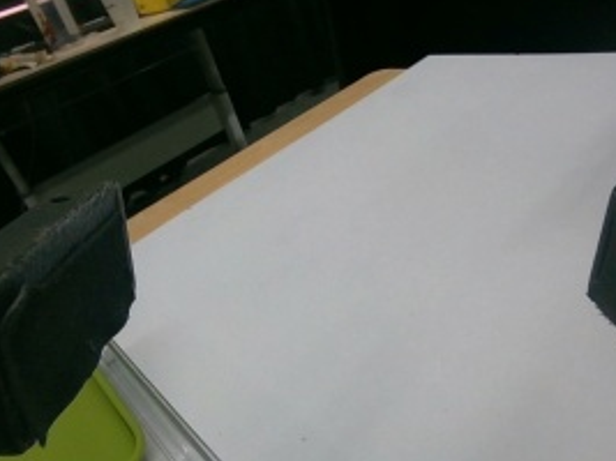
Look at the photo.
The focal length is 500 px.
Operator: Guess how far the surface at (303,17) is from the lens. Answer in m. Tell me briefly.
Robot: Seen from the camera, the surface at (303,17) lies at a depth of 2.522m.
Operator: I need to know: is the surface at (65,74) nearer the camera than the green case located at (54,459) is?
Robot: No
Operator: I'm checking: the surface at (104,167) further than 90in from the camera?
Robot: No
